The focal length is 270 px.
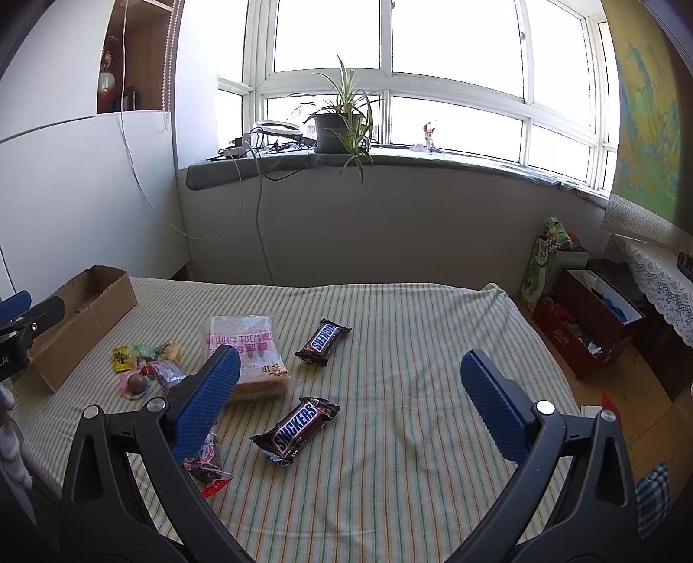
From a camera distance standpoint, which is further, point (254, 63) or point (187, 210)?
point (254, 63)

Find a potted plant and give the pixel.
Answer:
[342,124]

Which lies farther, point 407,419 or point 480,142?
point 480,142

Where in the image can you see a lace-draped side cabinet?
(650,269)

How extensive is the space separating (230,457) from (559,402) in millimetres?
337

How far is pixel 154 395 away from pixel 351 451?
0.733 ft

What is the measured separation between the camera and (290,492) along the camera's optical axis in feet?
0.504

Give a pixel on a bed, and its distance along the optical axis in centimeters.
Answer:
(412, 347), 30.8 centimeters

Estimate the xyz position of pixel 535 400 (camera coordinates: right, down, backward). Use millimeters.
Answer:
(203, 137, -211)

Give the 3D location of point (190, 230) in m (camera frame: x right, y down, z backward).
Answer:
(-0.514, -0.142, -0.753)

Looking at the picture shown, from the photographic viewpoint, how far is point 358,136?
1.707 feet

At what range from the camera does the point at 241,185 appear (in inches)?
26.71

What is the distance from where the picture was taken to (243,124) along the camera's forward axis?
3.897 ft

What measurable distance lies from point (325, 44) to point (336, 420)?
159.9 cm

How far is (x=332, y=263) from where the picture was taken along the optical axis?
0.771m

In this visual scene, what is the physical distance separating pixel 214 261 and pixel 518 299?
106.8cm

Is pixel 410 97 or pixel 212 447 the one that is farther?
pixel 410 97

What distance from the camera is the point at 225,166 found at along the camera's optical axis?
2.157 ft

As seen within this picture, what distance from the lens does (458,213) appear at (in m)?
0.702

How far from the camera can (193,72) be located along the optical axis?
590 mm
